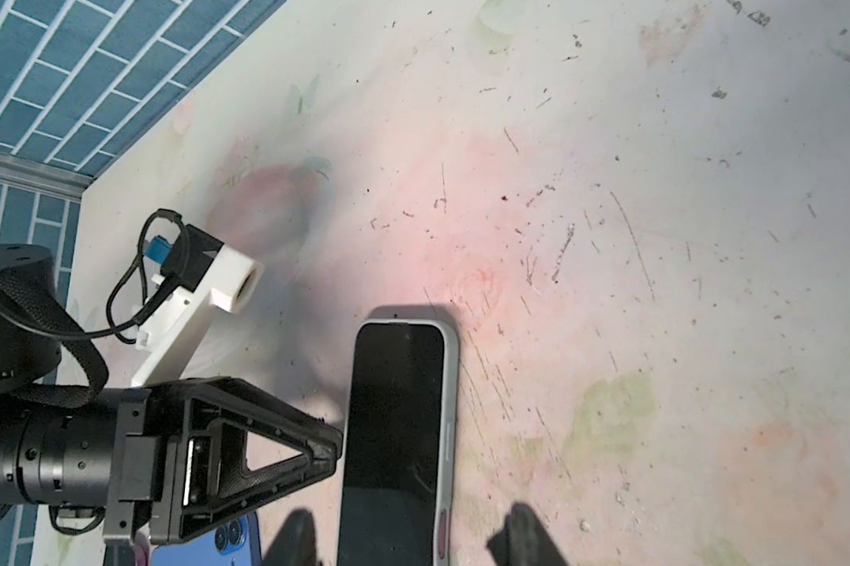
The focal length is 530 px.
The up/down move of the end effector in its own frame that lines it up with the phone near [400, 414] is 131 millimetres down.
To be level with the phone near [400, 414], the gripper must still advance 158 millimetres.
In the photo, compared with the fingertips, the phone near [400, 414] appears higher.
